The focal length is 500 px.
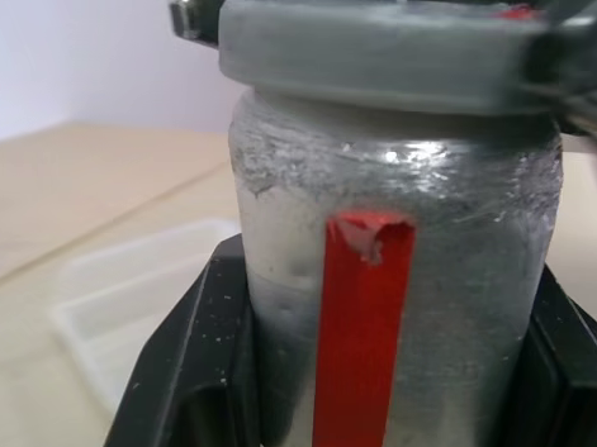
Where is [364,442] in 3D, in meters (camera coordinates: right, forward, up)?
(0.009, 0.066, -0.029)

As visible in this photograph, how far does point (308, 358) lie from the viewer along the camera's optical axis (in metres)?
0.065

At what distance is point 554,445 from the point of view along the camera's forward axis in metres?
0.061

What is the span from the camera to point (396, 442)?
6.6cm

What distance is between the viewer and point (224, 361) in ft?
0.199

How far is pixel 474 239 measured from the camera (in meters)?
0.055

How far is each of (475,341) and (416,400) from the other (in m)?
0.011

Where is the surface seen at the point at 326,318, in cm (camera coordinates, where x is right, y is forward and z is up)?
(0.3, 6.0, -1.1)

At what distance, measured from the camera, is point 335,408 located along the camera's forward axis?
64 millimetres

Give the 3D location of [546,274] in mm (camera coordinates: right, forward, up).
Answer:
(38, 75, -8)

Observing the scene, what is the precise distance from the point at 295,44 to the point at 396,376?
41mm

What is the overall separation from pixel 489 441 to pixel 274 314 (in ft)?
0.120

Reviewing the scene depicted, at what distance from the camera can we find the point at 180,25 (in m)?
0.065

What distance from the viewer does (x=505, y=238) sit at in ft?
0.184

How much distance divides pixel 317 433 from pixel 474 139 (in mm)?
43

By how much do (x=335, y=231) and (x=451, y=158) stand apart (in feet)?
0.049

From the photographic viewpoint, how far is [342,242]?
0.183 ft
